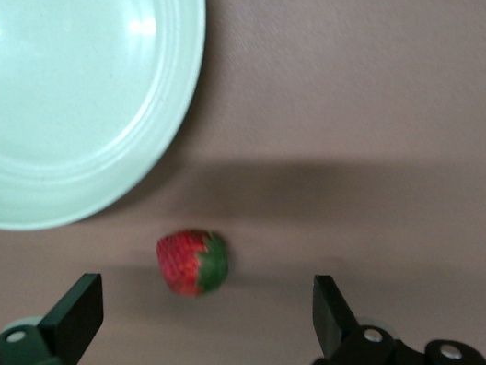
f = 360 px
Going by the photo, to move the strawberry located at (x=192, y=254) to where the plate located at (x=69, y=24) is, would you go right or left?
left

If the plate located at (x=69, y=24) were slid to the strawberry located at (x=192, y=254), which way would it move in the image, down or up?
down

